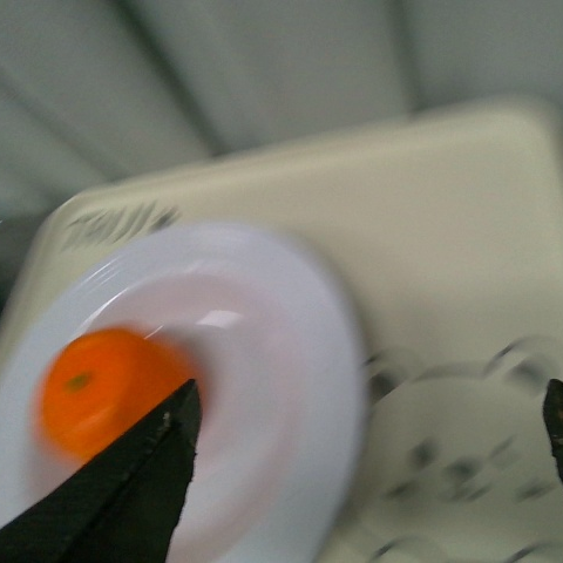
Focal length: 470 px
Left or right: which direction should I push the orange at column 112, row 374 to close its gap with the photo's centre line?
Right
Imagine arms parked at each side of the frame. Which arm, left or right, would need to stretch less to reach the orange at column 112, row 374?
Left
